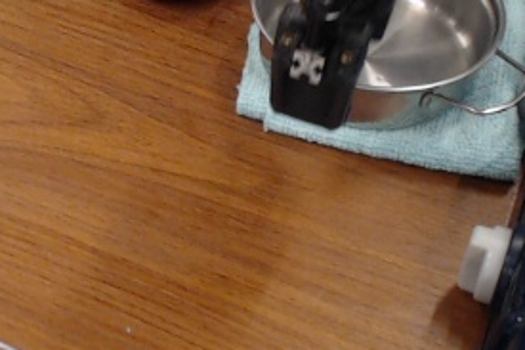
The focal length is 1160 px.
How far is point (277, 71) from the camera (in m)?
0.387
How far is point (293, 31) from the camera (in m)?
0.373
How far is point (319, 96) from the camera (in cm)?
39.7
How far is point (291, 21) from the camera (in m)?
0.371
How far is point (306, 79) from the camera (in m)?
0.395
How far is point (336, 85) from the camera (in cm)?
37.9
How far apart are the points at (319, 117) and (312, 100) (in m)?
0.008
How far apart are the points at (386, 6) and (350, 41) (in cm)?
7.7
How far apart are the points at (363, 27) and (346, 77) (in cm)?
1.7
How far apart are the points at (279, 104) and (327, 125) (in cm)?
1.8
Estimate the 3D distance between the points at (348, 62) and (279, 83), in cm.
2.9
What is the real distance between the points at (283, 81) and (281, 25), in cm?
3.0
